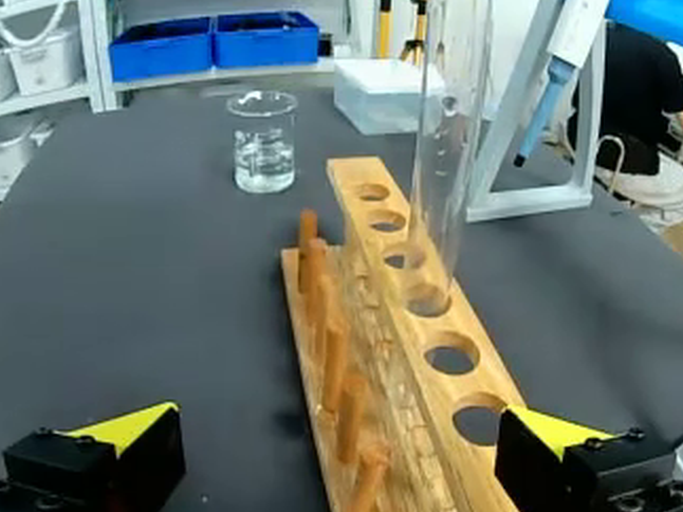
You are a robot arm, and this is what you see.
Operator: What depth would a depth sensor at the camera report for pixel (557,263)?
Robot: The estimated depth of pixel (557,263) from the camera is 34.5 cm.
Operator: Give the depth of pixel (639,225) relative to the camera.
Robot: Pixel (639,225) sits 40.3 cm from the camera.
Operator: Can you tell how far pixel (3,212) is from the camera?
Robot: Relative to the camera, pixel (3,212) sits at a depth of 38.0 cm.
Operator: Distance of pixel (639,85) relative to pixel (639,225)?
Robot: The real-world distance between pixel (639,225) and pixel (639,85) is approximately 113.1 cm.
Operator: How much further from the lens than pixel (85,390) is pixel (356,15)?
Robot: Taking pixel (85,390) as the reference, pixel (356,15) is farther away by 179.5 cm.
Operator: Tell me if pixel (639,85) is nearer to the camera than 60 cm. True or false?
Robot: false
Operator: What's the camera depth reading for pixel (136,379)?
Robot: The estimated depth of pixel (136,379) from the camera is 24.1 cm.
